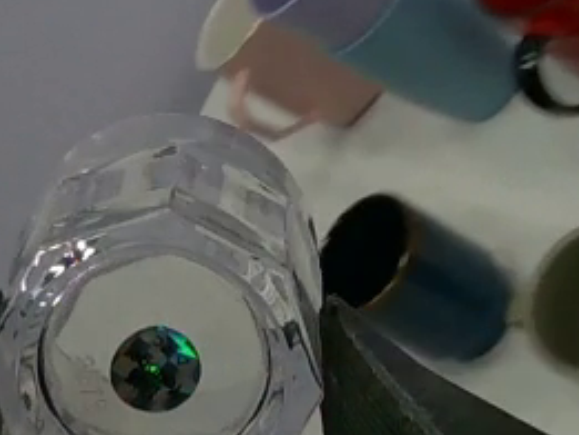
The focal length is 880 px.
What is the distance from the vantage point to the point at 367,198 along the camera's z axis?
1.429ft

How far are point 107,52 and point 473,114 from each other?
1.409ft

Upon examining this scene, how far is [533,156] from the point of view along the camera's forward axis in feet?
1.564

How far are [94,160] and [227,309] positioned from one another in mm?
37

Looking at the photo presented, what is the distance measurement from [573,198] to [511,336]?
73mm

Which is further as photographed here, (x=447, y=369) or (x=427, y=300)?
(x=447, y=369)

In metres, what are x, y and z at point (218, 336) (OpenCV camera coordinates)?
(-0.010, 0.016, 0.122)

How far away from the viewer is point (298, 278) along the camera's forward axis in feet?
0.418

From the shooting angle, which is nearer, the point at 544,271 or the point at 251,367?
the point at 251,367

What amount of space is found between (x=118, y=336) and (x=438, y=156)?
1.425 feet

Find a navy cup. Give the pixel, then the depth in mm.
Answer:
(415, 280), 401 mm

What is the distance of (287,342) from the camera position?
123 mm

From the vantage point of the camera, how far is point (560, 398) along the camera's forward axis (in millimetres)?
404

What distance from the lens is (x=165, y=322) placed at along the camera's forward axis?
120 millimetres

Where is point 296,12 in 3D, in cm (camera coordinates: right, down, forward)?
(0.3, -10.3, 43.8)

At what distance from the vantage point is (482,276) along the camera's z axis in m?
0.428

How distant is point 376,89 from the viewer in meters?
0.606
